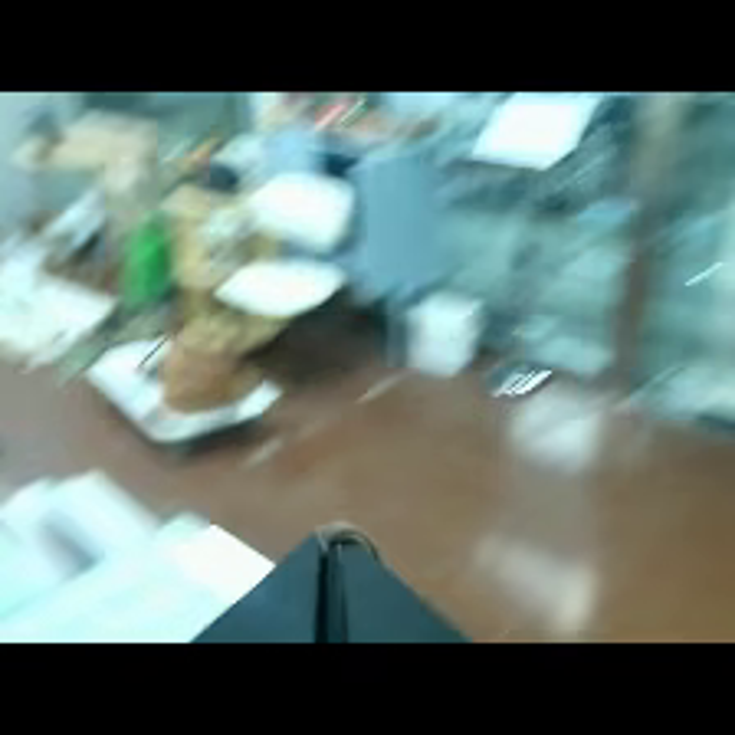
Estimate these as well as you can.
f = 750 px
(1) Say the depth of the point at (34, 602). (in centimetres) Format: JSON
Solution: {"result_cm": 94.2}
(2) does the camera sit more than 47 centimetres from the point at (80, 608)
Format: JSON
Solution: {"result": true}
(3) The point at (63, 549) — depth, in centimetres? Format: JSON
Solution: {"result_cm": 102.0}
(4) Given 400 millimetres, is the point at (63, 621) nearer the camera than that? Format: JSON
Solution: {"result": false}
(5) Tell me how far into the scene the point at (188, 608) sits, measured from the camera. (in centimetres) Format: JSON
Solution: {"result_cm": 92.8}
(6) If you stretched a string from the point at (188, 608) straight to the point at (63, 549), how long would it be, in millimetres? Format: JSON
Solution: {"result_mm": 214}
